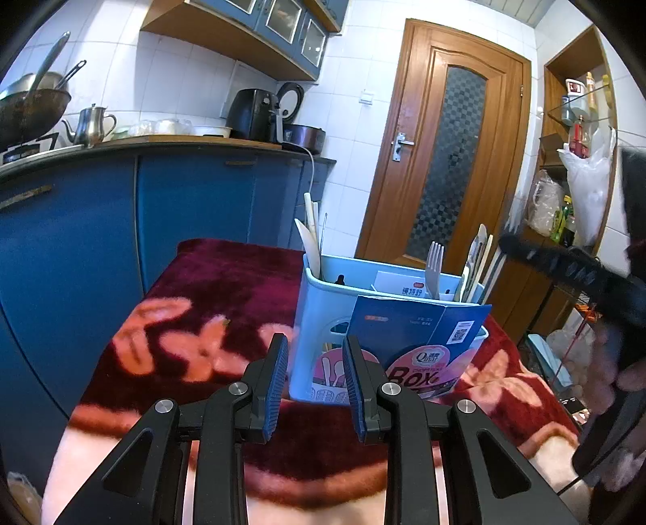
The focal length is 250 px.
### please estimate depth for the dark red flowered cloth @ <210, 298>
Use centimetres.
Estimated at 29.7cm.

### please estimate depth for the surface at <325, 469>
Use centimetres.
Estimated at 14.1cm.

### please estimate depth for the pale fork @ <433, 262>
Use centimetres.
Estimated at 20.3cm.

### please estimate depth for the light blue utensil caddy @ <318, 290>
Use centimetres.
Estimated at 15.8cm.

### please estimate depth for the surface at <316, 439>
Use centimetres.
Estimated at 16.4cm.

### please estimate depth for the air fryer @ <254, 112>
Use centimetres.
Estimated at 91.6cm.

